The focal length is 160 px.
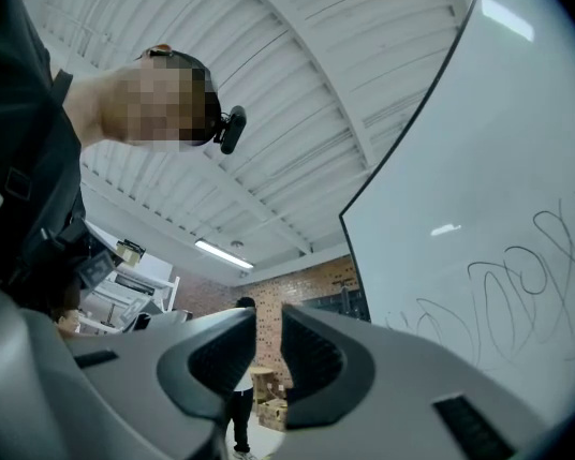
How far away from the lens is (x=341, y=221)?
713 mm

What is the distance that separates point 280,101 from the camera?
1241mm

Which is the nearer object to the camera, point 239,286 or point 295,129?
point 295,129

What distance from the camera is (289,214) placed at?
2495 mm

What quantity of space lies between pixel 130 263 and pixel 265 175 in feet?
7.19

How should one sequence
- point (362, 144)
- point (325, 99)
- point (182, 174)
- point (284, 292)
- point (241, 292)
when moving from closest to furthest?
point (325, 99), point (362, 144), point (182, 174), point (284, 292), point (241, 292)

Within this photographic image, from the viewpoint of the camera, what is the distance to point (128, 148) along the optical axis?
127.6 centimetres

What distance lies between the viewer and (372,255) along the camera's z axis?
1.690 ft

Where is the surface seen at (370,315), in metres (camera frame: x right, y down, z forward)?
(0.267, 0.271, 0.465)

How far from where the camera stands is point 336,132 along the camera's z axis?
1.51 m

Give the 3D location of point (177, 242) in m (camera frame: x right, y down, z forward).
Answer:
(-2.092, 0.267, 2.696)

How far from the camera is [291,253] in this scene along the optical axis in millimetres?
3393

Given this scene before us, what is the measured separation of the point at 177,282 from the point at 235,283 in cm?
182.5

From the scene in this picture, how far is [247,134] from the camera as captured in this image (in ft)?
4.81

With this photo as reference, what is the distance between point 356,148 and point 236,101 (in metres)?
1.36

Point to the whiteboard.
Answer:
[496,219]

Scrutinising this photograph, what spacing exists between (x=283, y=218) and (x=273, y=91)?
172.4cm
